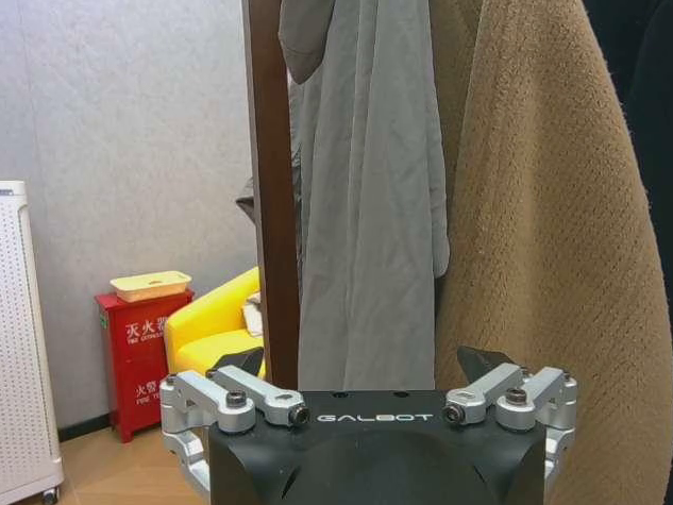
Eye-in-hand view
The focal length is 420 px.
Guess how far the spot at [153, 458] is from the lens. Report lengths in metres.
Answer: about 1.525 m
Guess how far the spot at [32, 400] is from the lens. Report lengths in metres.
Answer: about 1.277 m
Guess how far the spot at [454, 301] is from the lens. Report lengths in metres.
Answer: about 0.257 m
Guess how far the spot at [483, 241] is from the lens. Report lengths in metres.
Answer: about 0.249 m
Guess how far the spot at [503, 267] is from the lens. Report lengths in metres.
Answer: about 0.247 m
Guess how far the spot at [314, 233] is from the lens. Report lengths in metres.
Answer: about 0.372 m
